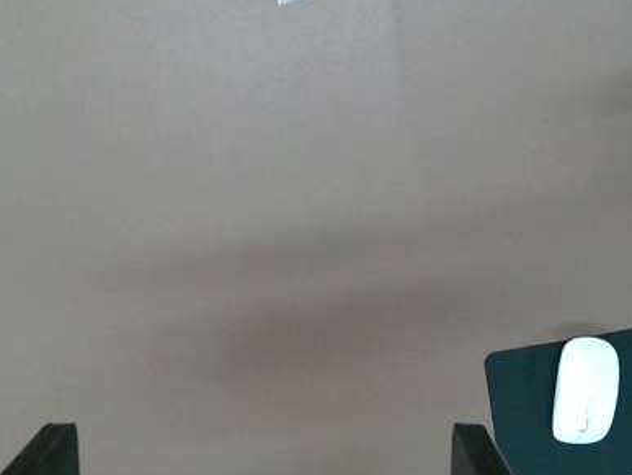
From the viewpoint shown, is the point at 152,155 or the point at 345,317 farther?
the point at 345,317

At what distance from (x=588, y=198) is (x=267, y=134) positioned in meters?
0.31

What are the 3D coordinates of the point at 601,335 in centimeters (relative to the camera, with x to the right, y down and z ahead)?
(28.3, 9.6, 63.6)

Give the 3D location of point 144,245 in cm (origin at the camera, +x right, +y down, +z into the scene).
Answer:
(-16.6, 0.7, 61.2)

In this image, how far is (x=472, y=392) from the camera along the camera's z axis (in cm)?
65.0

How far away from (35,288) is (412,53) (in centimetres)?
42.9

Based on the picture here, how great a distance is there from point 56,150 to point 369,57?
0.31 meters

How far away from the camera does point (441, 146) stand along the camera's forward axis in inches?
23.26

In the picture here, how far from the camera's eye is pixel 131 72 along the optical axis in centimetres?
57.3

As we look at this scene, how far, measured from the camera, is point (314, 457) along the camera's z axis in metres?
0.67

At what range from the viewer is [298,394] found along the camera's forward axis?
2.134 feet

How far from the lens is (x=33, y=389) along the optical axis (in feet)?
2.13

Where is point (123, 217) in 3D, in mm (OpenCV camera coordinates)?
(-186, -19, 606)

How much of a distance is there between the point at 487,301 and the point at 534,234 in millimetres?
79

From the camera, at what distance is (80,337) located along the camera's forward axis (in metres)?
0.64

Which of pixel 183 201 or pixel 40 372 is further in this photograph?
pixel 40 372

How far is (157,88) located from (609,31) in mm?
417

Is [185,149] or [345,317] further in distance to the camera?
[345,317]

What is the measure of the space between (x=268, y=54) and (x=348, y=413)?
1.197 feet

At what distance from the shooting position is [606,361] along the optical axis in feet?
2.05

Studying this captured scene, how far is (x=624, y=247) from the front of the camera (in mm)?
615
